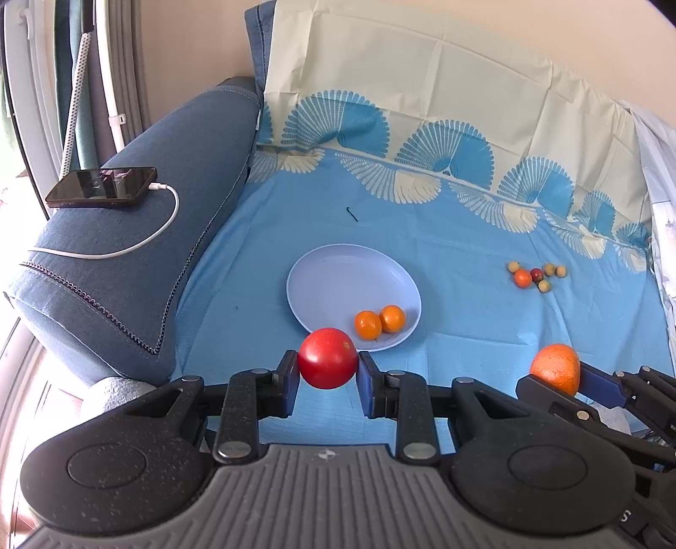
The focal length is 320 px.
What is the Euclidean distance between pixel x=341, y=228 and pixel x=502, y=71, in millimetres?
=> 581 millimetres or so.
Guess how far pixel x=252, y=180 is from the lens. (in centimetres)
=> 62.8 centimetres, roughly.
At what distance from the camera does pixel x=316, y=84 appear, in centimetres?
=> Roughly 61.5 centimetres from the viewpoint.
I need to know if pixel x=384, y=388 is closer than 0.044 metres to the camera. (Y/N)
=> N
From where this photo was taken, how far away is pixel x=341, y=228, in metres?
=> The camera is 0.566 metres from pixel x=341, y=228.
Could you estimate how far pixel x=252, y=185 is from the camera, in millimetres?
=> Depth: 612 millimetres.
